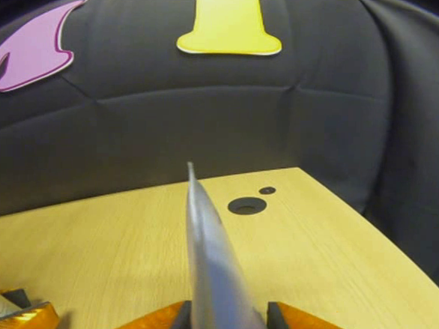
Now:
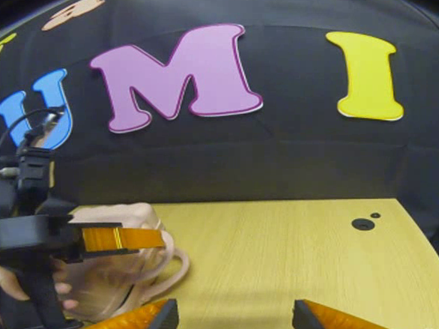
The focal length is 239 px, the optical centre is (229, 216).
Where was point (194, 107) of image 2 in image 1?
[0, 83]
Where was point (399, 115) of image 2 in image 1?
[275, 48]
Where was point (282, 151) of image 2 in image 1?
[103, 117]
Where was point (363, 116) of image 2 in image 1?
[218, 51]
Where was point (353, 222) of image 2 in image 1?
[230, 204]
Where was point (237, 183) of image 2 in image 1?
[61, 176]
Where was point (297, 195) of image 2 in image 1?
[144, 182]
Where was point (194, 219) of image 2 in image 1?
[21, 235]
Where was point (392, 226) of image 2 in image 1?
[297, 203]
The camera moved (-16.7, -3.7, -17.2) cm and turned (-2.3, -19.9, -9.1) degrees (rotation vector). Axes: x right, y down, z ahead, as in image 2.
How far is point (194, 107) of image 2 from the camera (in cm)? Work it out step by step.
In image 1: (0, 83)
Lens distortion: too large to triangulate
Depth: about 44.9 cm
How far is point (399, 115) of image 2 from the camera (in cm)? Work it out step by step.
In image 1: (275, 48)
Lens distortion: too large to triangulate
Depth: about 39.5 cm
